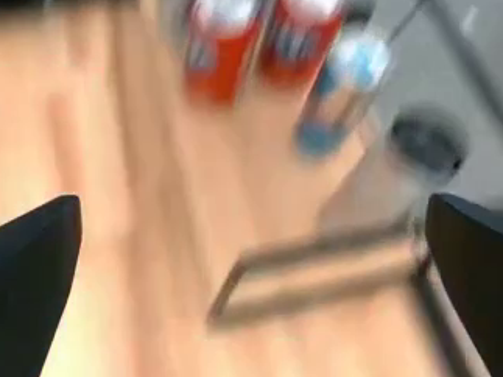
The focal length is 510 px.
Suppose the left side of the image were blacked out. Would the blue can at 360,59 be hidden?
no
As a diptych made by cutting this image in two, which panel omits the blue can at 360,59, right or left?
left
